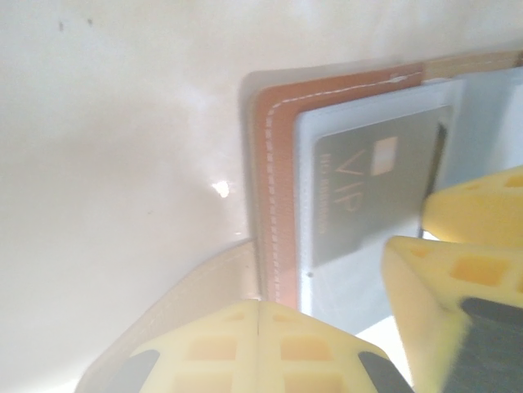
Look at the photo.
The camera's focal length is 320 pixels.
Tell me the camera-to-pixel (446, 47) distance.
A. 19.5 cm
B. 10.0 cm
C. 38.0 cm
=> B.
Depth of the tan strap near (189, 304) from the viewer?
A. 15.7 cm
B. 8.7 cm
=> B.
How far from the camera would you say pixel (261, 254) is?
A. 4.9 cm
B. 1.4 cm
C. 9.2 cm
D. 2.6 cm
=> C.
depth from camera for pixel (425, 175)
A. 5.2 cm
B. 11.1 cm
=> B.
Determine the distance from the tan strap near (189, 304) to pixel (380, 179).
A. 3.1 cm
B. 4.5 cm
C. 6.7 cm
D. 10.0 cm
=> C.
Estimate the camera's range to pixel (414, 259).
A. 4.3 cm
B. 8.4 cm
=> B.
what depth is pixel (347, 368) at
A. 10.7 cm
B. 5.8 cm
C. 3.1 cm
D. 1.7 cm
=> B.
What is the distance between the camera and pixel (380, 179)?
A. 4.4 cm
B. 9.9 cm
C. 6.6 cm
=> B.
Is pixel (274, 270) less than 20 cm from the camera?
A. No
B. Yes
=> B.
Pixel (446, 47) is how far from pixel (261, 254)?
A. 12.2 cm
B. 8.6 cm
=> B.
